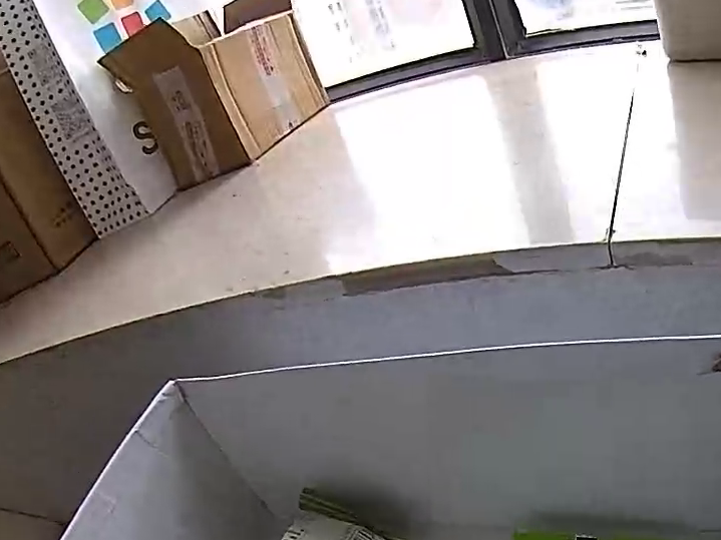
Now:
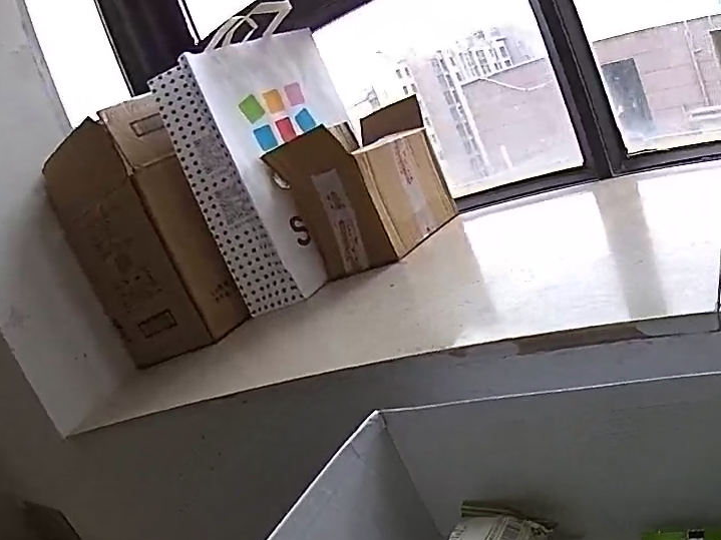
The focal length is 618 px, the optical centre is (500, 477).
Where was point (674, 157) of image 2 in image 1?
[581, 38]
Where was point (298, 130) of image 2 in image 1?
[146, 25]
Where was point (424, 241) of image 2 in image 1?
[284, 139]
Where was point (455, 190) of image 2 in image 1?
[327, 78]
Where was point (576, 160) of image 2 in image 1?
[465, 40]
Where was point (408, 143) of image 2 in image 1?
[270, 29]
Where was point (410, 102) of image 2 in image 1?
out of view
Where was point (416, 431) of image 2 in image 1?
[225, 406]
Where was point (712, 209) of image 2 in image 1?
[619, 100]
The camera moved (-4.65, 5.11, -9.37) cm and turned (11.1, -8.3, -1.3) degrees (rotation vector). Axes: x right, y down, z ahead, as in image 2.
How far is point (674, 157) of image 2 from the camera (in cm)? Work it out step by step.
Match in image 1: (581, 38)
Lens distortion: too large to triangulate
Estimated depth ≈ 78.0 cm
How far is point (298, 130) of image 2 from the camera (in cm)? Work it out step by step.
Match in image 1: (146, 25)
Lens distortion: too large to triangulate
Estimated depth ≈ 78.9 cm
